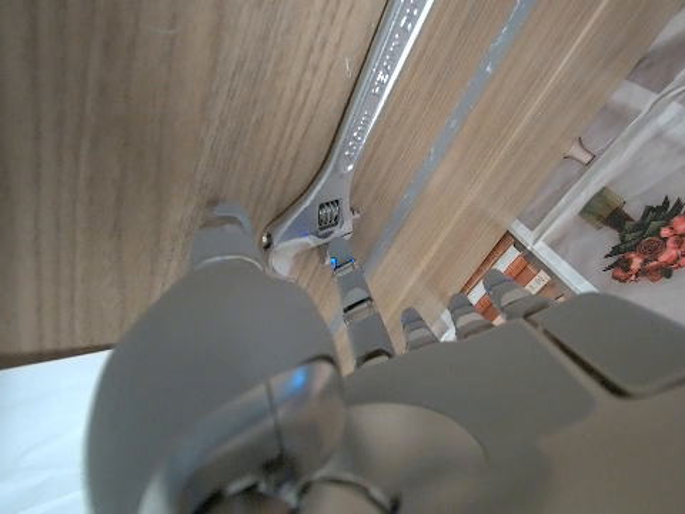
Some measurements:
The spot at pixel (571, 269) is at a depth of 38.6 cm.
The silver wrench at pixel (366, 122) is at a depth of 16.8 cm.
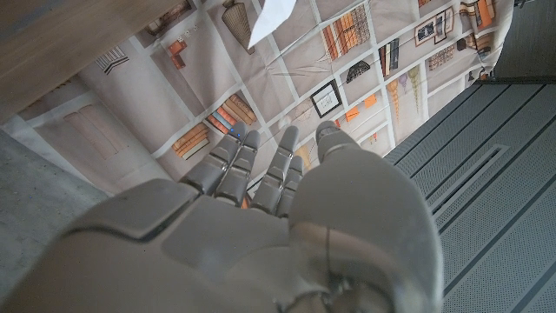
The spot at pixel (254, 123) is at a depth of 68.3 cm.
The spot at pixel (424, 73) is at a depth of 85.6 cm.
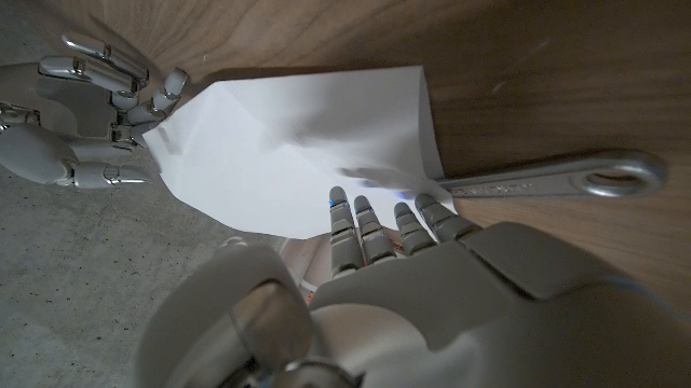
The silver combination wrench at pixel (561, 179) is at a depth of 10.0 cm.
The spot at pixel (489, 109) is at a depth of 9.3 cm.
